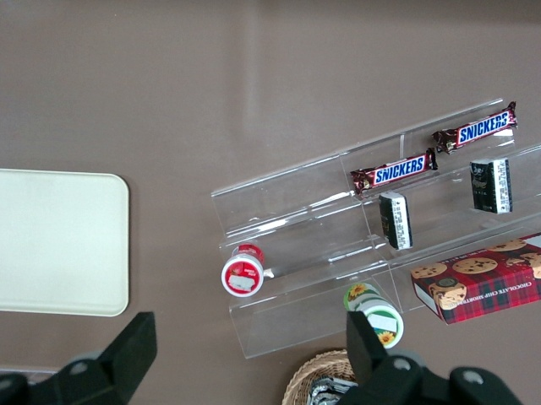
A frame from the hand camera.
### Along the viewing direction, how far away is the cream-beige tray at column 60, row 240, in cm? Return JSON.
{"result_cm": 61.0}

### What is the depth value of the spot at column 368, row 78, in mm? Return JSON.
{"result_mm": 565}

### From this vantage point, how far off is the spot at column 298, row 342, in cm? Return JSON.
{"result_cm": 50.3}

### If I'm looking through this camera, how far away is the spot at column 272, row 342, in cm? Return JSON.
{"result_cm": 50.3}

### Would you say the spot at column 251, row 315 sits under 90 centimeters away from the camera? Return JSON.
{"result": true}

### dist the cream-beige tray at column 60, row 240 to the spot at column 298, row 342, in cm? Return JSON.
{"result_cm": 45.8}

